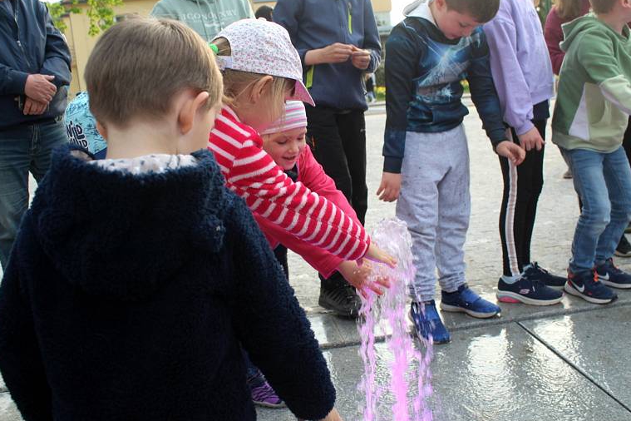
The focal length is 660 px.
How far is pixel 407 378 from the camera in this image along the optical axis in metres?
2.91

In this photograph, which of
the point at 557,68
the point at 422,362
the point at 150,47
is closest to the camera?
the point at 150,47

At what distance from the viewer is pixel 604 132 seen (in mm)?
3569

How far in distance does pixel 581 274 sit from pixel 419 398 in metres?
1.45

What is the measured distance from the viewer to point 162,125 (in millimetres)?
1277

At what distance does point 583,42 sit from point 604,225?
3.27 feet

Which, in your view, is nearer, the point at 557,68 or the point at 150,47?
the point at 150,47

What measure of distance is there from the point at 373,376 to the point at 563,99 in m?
1.95

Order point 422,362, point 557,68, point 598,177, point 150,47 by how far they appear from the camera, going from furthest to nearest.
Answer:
point 557,68
point 598,177
point 422,362
point 150,47

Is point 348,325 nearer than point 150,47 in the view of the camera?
No

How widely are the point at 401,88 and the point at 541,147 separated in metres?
0.95

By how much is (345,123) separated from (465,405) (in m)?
1.70

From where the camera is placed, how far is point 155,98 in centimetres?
125

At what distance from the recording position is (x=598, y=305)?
3569 mm

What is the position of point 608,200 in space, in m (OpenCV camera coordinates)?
(1.58, -0.06, 3.57)

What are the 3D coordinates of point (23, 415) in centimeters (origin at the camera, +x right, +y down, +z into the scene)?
(-68, 48, 153)

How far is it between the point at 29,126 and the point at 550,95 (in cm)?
281

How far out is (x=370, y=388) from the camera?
9.29 ft

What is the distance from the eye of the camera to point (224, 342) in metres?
1.36

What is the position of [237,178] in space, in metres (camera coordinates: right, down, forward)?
(-0.22, -0.09, 1.87)

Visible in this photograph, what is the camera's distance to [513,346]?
314 centimetres

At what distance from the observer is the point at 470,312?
11.4 ft

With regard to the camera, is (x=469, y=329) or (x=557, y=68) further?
(x=557, y=68)
